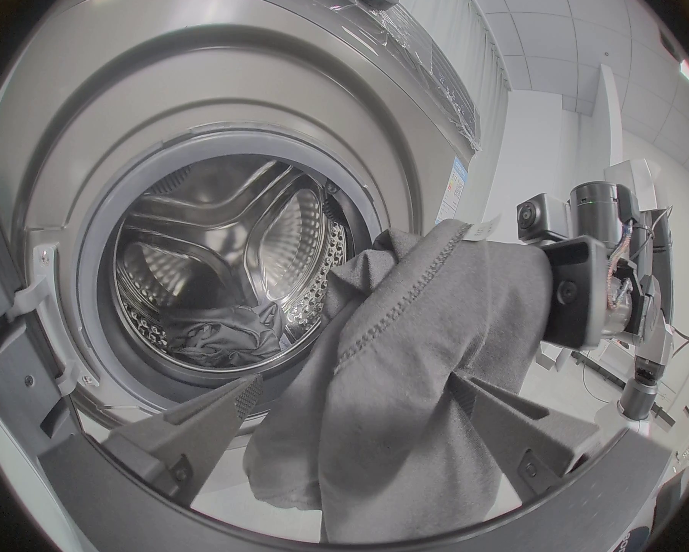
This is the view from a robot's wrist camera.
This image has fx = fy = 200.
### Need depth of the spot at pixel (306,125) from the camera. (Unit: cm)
I'd estimate 13.2 cm.

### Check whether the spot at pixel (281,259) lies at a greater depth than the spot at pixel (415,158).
yes

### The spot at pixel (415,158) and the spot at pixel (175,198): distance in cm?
They're about 41.0 cm apart.

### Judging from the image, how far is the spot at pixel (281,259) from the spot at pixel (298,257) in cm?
Approximately 5.4 cm.

